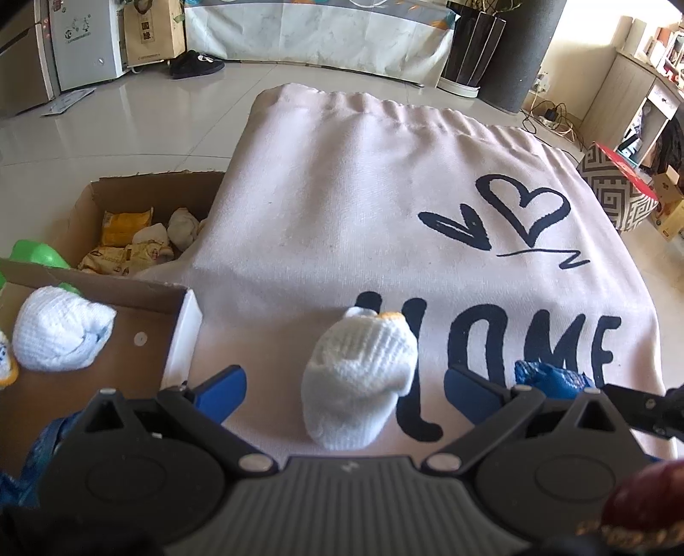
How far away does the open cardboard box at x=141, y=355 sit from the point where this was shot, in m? 0.165 m
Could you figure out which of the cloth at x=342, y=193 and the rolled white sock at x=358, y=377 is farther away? the cloth
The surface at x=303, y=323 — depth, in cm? 19.5 cm
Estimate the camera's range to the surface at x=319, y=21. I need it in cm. 96.5 cm
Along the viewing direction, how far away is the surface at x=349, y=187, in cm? 23.0 cm
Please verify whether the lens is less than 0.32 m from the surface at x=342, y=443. yes
